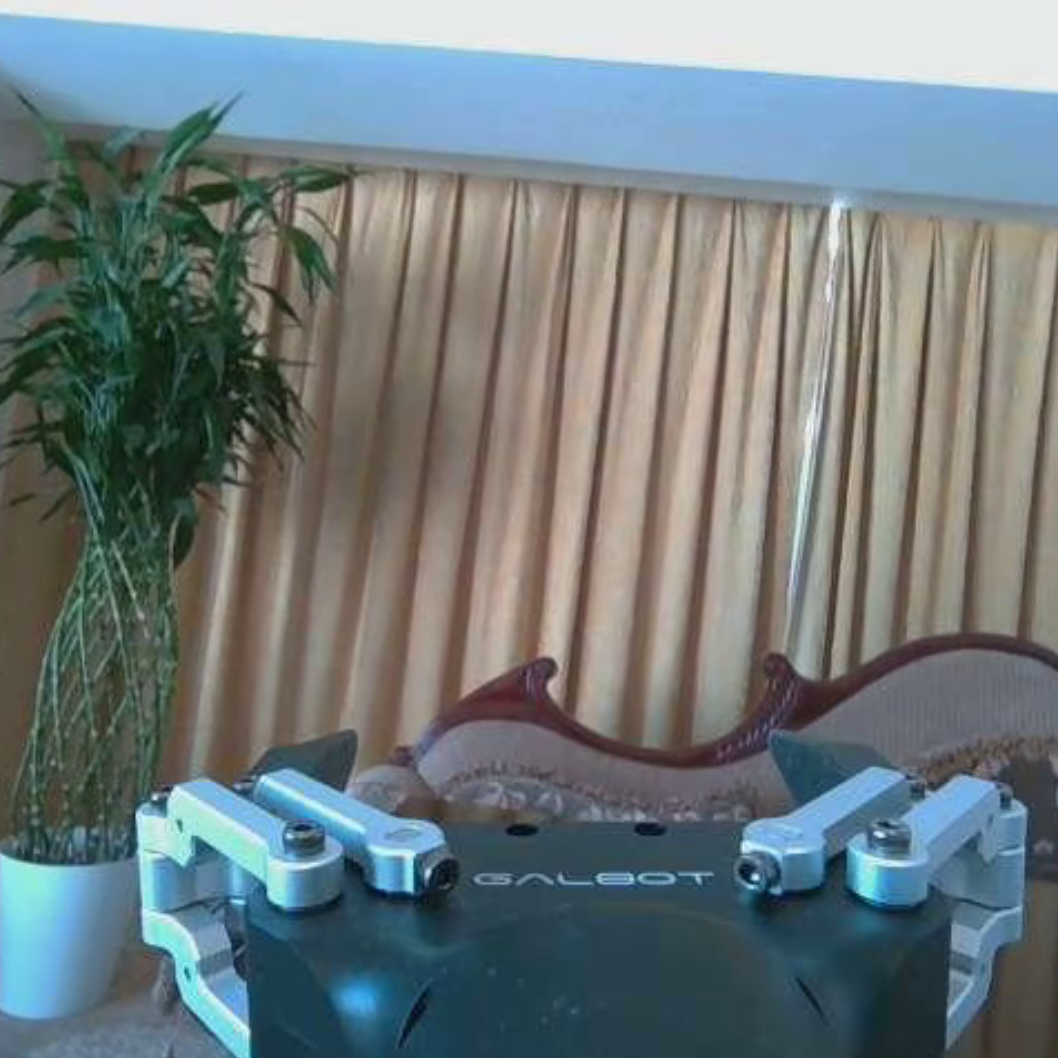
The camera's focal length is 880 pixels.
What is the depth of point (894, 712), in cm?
202.7
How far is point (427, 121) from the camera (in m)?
2.34
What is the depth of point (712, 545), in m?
2.65
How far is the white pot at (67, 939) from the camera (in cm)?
200.8
